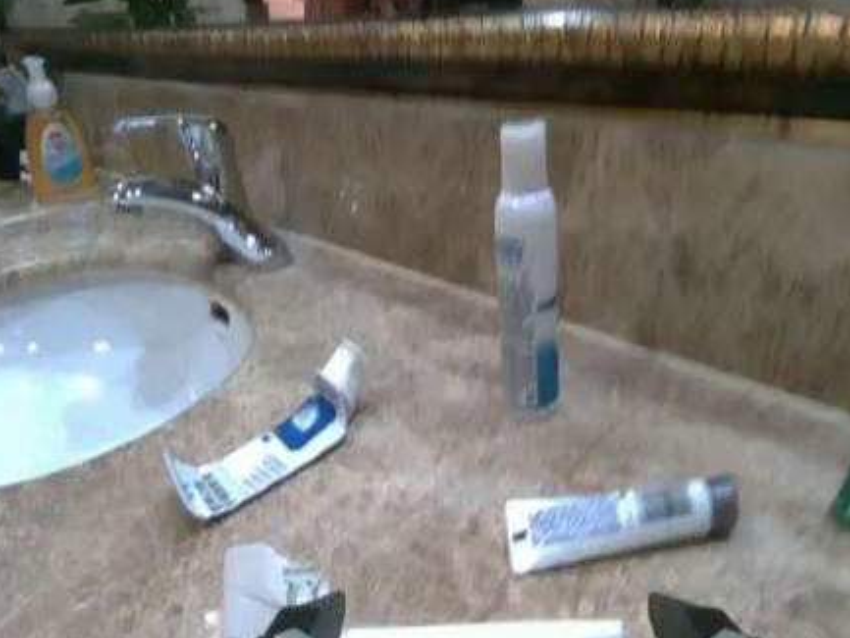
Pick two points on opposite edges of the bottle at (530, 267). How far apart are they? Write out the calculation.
Physical size ≈ 3.6 cm
Edges: (497, 268), (556, 267)
Apparent size = √((556 − 497)² + (268 − 267)²) = 59 px
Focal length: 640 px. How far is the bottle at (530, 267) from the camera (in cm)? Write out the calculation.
Distance from the camera = focal length × physical size / apparent size = 640 × 3.6 / 59 = 39.1 cm
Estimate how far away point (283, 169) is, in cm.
75.6
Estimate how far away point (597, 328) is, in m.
0.509
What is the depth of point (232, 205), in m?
0.704
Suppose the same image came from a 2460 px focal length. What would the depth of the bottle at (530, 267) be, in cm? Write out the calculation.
Distance from the camera = focal length × physical size / apparent size = 2460 × 3.6 / 59 = 150.1 cm
